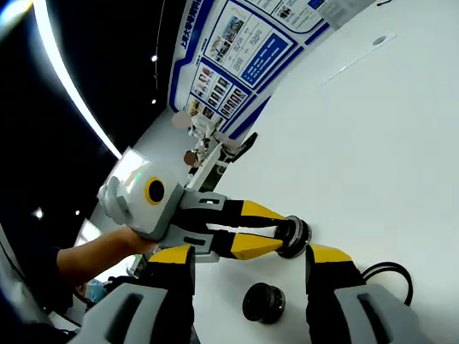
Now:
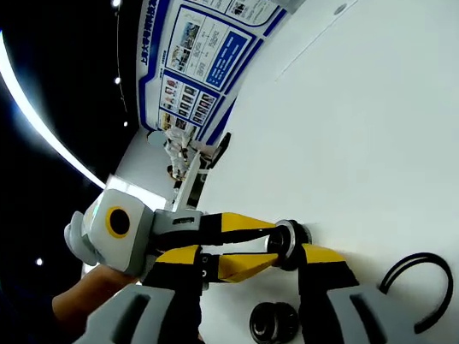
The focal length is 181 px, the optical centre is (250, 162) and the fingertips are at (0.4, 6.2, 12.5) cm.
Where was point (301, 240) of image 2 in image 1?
[304, 236]
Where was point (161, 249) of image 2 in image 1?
[184, 222]
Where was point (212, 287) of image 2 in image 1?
[222, 260]
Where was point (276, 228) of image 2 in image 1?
[285, 220]
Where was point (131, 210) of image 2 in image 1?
[167, 183]
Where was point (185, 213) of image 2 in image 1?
[211, 195]
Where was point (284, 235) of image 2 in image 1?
[290, 228]
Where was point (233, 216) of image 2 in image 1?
[253, 204]
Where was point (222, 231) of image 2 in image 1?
[241, 215]
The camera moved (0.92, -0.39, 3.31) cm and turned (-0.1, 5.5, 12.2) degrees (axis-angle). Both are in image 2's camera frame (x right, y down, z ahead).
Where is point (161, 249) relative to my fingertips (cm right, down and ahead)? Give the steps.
Same point in image 1: (184, 222)
Lens distortion: too large to triangulate
Depth by eye ~ 15.2 cm
Right of the camera ~ -9.1 cm
Down from the camera ~ 8.8 cm
From the fingertips = (right, down, depth) - fingertips = (-9.1, 8.8, 15.2) - (0.4, 6.2, 12.5) = (-9.5, 2.6, 2.7) cm
Would closing now pinch that exact spot? no
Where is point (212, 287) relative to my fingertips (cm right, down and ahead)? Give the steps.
Same point in image 1: (222, 260)
Lens distortion: too large to triangulate
Depth by eye ~ 24.7 cm
Right of the camera ~ -6.4 cm
Down from the camera ~ 21.0 cm
From the fingertips = (right, down, depth) - fingertips = (-6.4, 21.0, 24.7) - (0.4, 6.2, 12.5) = (-6.8, 14.8, 12.2) cm
Would closing now pinch that exact spot? no
